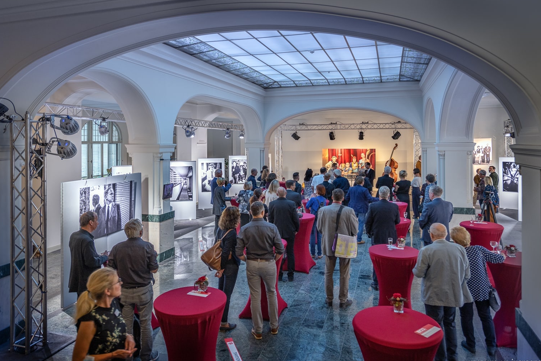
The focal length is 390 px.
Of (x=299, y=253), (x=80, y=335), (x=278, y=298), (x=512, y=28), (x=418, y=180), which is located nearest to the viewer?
(x=80, y=335)

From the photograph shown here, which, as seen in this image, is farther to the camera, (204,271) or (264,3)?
(204,271)

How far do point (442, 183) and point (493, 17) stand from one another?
5.29m

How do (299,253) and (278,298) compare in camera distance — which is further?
(299,253)

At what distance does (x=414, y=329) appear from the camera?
2850 mm

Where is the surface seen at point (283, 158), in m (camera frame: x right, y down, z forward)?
(0.63, -1.07, 19.30)

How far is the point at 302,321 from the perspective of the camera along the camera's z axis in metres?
4.72

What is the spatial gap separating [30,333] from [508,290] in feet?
16.7

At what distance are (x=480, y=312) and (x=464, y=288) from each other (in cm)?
51

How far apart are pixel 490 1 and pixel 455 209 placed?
18.4ft

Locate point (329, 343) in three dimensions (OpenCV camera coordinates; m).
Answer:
(0.64, 1.76, 4.18)

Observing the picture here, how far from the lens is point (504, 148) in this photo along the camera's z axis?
548 inches

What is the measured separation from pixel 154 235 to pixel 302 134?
41.5ft

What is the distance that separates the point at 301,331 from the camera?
14.6ft

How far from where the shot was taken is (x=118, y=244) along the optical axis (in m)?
3.67

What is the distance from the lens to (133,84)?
6.66 m

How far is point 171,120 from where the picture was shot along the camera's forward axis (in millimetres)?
7800

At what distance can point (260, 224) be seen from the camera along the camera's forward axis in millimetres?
4142

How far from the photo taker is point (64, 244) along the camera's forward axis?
16.1 feet

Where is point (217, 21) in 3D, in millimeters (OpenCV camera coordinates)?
(-542, -1610, 3948)

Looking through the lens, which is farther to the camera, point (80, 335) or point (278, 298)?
point (278, 298)

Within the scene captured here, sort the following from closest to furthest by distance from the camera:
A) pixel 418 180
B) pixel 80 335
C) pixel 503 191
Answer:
pixel 80 335, pixel 418 180, pixel 503 191

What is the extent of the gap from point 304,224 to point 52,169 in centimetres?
615
